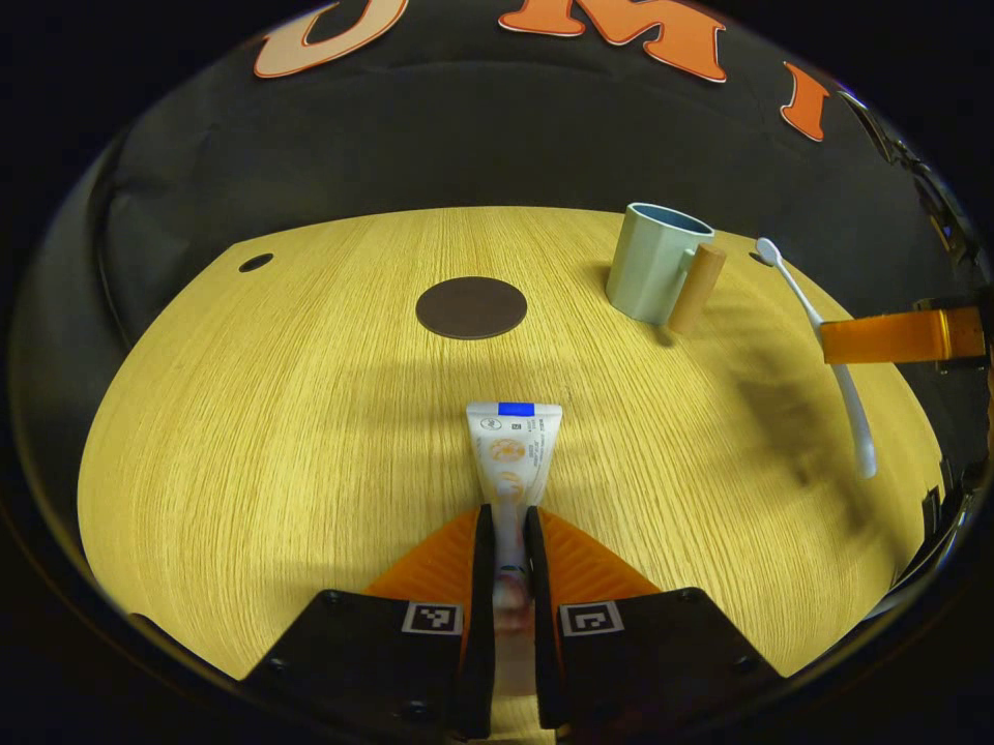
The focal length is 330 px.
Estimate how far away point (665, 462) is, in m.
0.181
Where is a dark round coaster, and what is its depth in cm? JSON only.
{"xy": [471, 306], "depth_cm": 27.1}
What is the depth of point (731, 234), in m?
0.504
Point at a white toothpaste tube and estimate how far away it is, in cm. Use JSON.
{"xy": [513, 445], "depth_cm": 15.3}
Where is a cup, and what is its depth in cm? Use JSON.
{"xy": [654, 264], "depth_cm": 22.2}
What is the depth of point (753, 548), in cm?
13.7
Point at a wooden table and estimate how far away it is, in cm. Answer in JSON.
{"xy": [262, 435], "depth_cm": 17.6}
